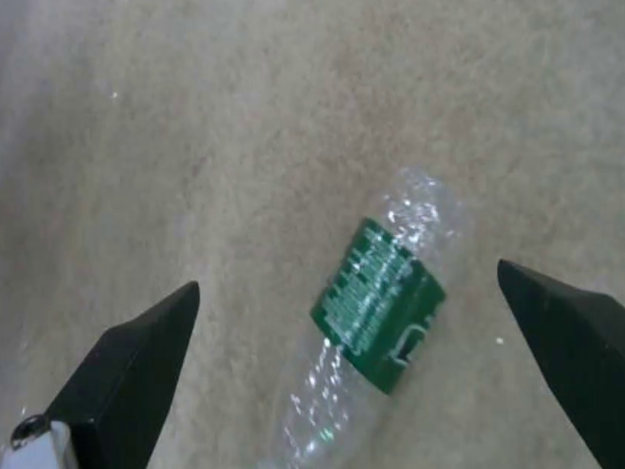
Q: Give the depth of the bottle at pixel (366,327) relative to the camera.
A: Roughly 7.6 in
Q: Tell me the distance from the viewpoint to the surface at (92,171).
A: Roughly 14.1 in
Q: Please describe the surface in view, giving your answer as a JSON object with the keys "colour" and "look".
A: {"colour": "greyish beige", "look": "mottled"}
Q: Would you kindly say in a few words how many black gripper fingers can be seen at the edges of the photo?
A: Two fingers
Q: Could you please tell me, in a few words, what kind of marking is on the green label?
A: White printed lettering
